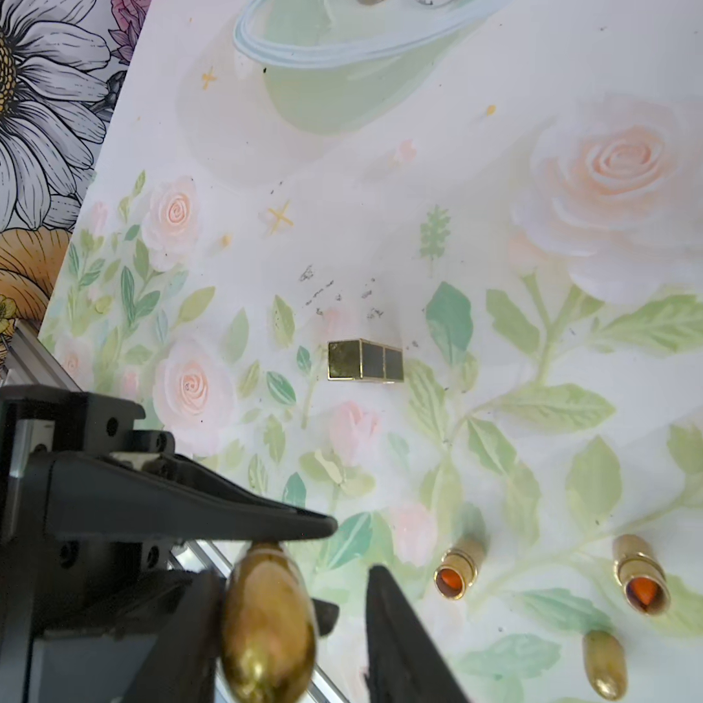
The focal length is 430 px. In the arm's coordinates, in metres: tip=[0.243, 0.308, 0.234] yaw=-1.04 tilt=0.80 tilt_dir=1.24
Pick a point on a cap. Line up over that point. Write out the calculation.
Cap: pixel (268, 622)
Going straight down, the gripper lands at: (488, 457)
Offset right in the picture ≈ 0.004 m
Offset up in the picture ≈ -0.001 m
Picture right, in the arm's axes = (cos(yaw), sin(yaw)) = (cos(-1.04), sin(-1.04)) = (0.506, -0.862)
Picture up, in the arm's axes = (-sin(yaw), cos(yaw)) = (0.862, 0.506)
Move = offset right × picture right + offset up × picture up = 0.004 × (0.506, -0.862) + (-0.001) × (0.862, 0.506) = (0.001, -0.004) m
New position = tip + move = (0.243, 0.308) + (0.001, -0.004) = (0.244, 0.304) m
Distance to move = √(0.001² + (-0.004)²) = 0.004 m
Lined up already (within 0.02 m)? 0.004 < 0.02, so yes
